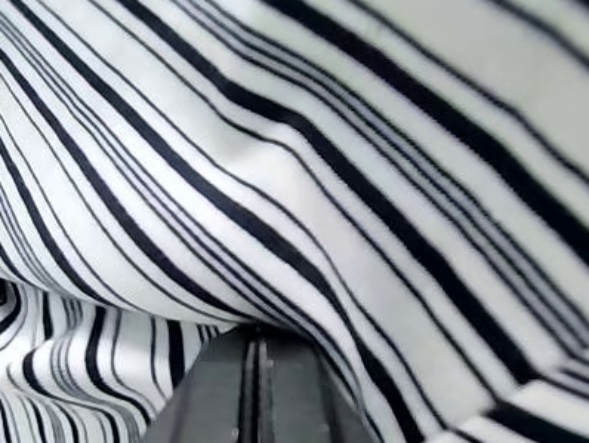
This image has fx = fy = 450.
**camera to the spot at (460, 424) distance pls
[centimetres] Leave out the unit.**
8.0

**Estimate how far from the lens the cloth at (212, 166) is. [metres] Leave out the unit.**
0.083

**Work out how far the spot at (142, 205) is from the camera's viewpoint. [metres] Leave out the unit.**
0.088

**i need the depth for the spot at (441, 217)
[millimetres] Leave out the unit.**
79

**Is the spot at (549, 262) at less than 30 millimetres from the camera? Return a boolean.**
false

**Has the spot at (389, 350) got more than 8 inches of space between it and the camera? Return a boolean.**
false

